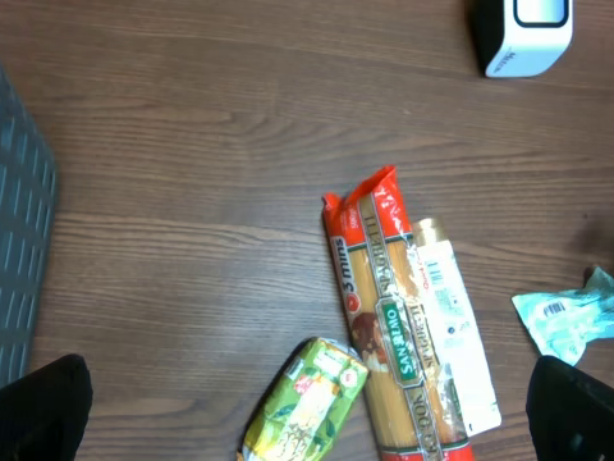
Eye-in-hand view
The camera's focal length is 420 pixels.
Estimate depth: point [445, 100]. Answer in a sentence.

The distance between the camera and point [445, 100] comes out to 19.5 in.

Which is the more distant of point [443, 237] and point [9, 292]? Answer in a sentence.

Between point [443, 237] and point [9, 292], the object deeper in the scene is point [443, 237].

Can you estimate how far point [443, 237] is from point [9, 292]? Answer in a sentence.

The segment joining point [9, 292] and point [443, 237] has a length of 14.1 in.

